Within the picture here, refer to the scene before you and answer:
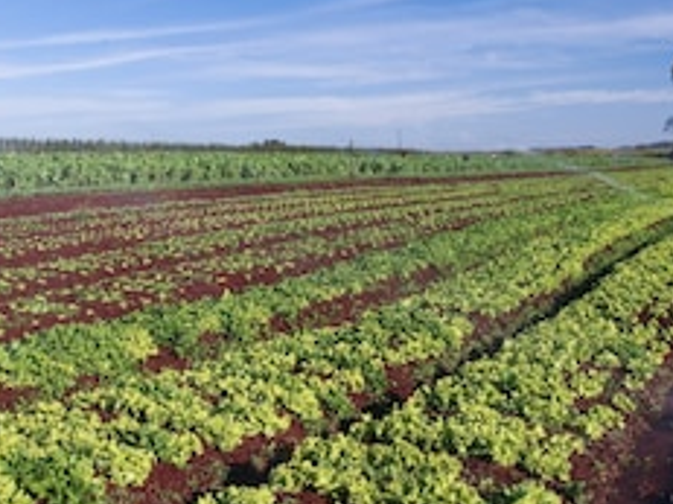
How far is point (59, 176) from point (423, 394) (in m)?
39.3

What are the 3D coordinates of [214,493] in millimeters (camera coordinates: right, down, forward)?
(-1067, 2165, 7773)

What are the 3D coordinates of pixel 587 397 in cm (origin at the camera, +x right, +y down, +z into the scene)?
(339, 196, 1117)

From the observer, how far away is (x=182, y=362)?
13.5 m

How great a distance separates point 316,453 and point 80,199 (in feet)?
112

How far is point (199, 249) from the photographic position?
24174 mm

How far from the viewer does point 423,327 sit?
46.6 ft

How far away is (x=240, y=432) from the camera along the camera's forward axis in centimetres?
975

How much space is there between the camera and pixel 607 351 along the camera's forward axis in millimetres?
12939

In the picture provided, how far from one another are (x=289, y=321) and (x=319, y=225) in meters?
14.8

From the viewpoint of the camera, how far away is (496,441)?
29.5 ft

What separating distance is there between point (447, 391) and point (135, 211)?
2715 centimetres

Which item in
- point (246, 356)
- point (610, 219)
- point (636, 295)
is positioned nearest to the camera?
point (246, 356)

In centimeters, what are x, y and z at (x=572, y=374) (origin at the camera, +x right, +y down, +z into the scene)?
(330, 170, 1154)

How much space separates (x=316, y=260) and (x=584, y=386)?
12488 mm

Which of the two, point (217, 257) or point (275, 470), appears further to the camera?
point (217, 257)

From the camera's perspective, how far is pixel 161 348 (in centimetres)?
1386

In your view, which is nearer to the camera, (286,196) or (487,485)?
(487,485)

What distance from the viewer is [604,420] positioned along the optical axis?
10.4 meters

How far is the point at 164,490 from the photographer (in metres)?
8.90

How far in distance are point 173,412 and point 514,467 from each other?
3887 millimetres

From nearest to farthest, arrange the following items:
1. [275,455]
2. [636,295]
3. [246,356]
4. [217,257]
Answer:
[275,455]
[246,356]
[636,295]
[217,257]
